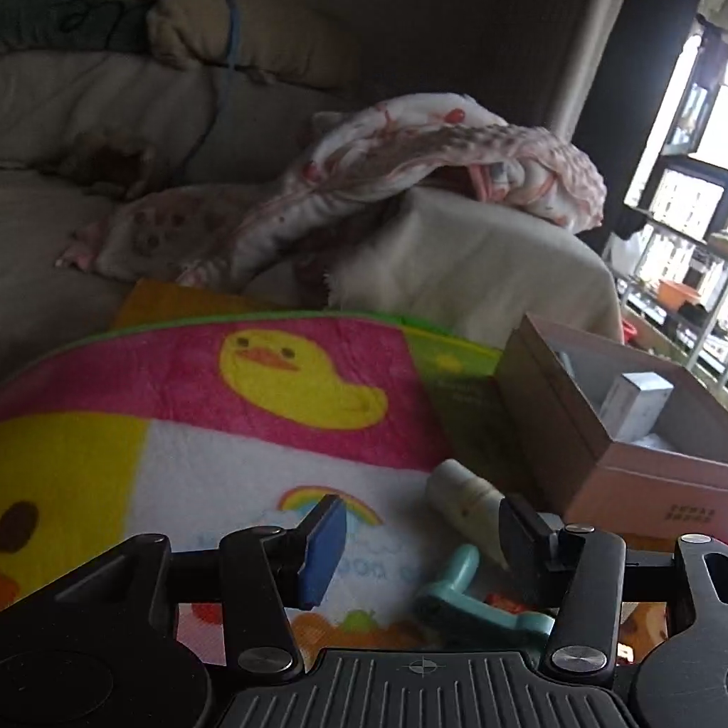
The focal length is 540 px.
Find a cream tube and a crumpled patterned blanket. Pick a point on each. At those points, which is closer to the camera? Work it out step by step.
Cream tube: pixel (462, 498), depth ≈ 27.5 cm
Crumpled patterned blanket: pixel (420, 156), depth ≈ 49.7 cm
Compare the depths: 27.5 < 49.7
Answer: cream tube
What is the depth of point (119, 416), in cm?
25.5
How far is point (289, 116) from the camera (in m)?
0.945
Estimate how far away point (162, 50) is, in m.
0.790
